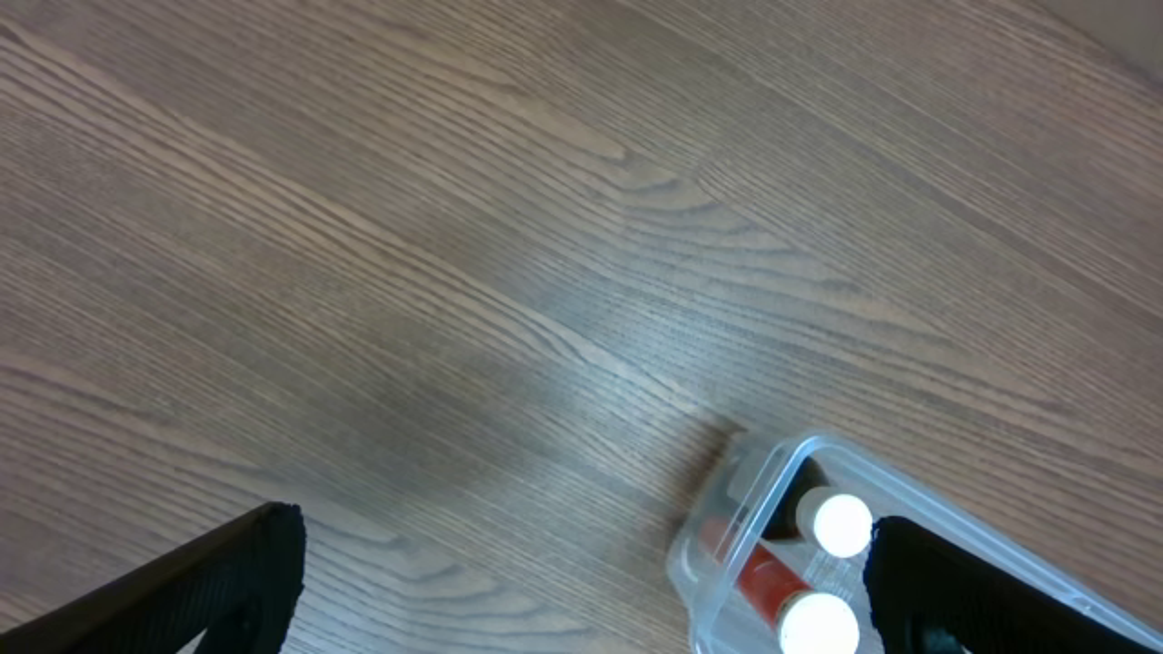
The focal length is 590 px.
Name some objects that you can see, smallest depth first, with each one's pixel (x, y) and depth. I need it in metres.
red bottle with white cap: [804, 620]; 0.249 m
dark bottle with white cap: [811, 509]; 0.284 m

